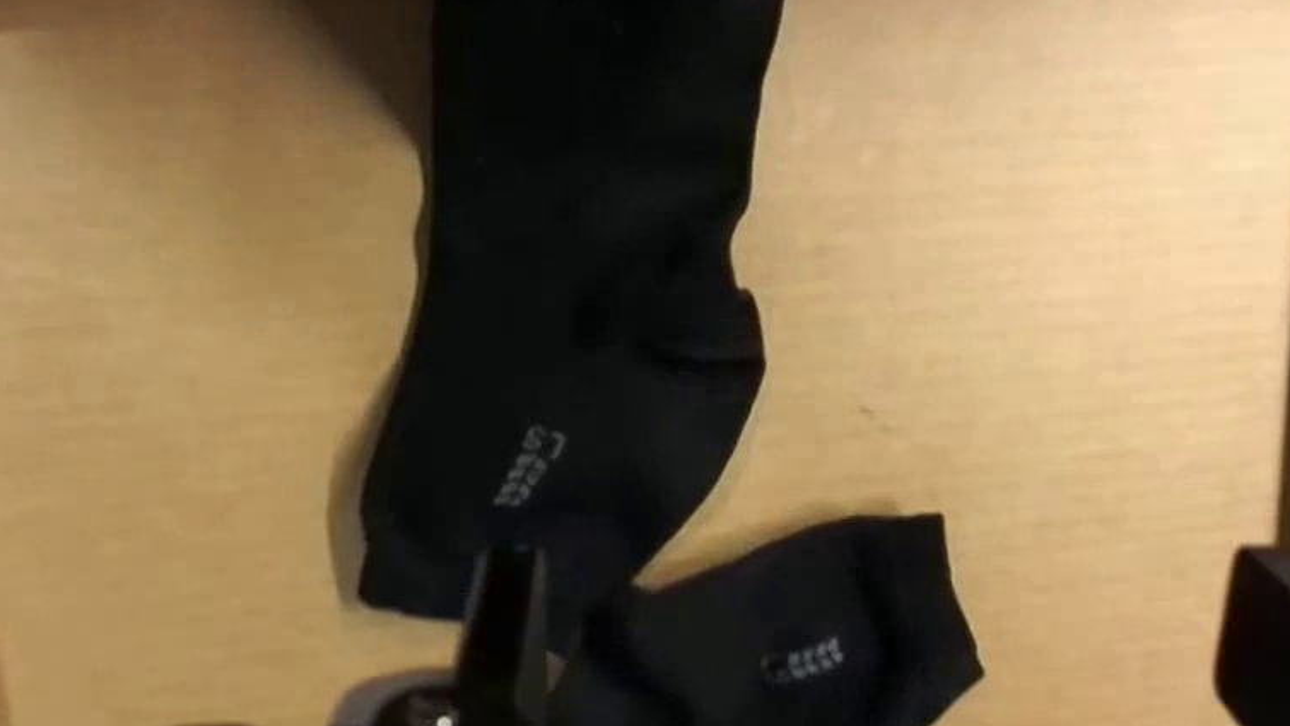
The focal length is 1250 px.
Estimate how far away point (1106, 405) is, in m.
0.356
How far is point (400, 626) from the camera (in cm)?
33.9
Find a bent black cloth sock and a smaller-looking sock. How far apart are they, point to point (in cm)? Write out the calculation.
Bent black cloth sock: pixel (586, 349), depth ≈ 32.1 cm
Smaller-looking sock: pixel (761, 673), depth ≈ 34.7 cm
Difference across the image ≈ 9.9 cm
Depth difference = 34.7 - 32.1 = 2.6 cm
Total distance = √(difference across the image² + depth difference²) = √(9.9² + 2.6²) = 10.2 cm
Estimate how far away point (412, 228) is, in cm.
31.4
